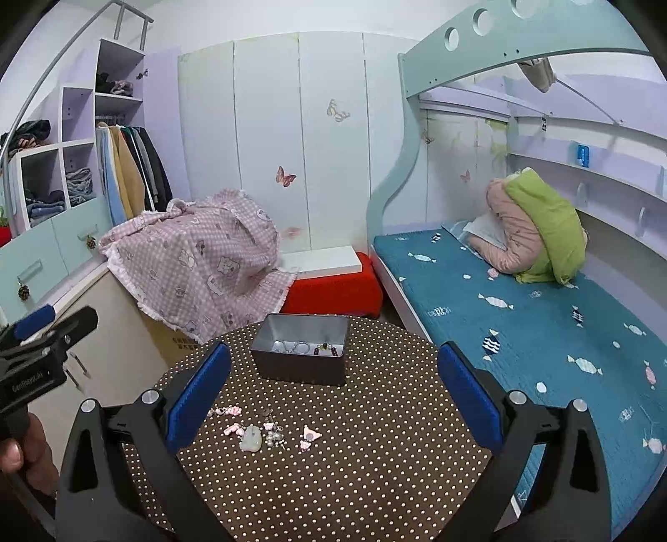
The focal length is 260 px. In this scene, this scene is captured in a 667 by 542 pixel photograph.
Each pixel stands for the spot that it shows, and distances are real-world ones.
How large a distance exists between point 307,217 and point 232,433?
4.692ft

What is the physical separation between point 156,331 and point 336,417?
1.10 meters

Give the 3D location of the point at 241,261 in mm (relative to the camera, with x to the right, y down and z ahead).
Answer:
(-416, -45, 1118)

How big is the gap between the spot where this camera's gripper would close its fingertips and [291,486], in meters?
0.24

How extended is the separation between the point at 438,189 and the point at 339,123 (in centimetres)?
78.9

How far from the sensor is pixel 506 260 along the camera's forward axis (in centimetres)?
108.7

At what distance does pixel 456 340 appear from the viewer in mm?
791

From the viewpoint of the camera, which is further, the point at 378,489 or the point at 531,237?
the point at 531,237

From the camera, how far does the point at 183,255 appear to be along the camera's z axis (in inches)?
32.19

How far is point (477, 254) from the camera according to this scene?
1.35 m

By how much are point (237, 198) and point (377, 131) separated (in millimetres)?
922

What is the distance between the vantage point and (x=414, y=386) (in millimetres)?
350

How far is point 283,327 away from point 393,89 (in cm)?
155.1

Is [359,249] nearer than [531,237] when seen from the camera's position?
No

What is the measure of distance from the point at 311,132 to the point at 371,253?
33.47 inches

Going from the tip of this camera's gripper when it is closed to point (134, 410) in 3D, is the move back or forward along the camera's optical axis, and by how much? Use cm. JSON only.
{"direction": "back", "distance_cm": 7.6}

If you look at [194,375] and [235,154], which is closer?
[194,375]

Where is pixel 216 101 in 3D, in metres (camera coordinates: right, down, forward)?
(-0.706, -1.027, 1.181)

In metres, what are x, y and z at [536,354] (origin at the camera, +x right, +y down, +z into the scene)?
(0.699, 0.286, 0.647)

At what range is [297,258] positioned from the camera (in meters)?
1.58

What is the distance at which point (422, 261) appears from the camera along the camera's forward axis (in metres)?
1.33

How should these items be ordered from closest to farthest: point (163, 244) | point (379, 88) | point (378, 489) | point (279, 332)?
1. point (378, 489)
2. point (279, 332)
3. point (163, 244)
4. point (379, 88)

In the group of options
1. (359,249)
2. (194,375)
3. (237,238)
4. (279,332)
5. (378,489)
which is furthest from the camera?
(359,249)

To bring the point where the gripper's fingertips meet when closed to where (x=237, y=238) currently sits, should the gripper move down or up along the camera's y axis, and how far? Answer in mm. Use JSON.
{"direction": "up", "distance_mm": 193}

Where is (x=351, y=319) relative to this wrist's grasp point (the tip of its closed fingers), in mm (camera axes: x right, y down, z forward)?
(35, 60, 385)

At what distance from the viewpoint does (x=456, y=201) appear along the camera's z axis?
5.371ft

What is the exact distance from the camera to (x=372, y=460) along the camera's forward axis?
0.824 ft
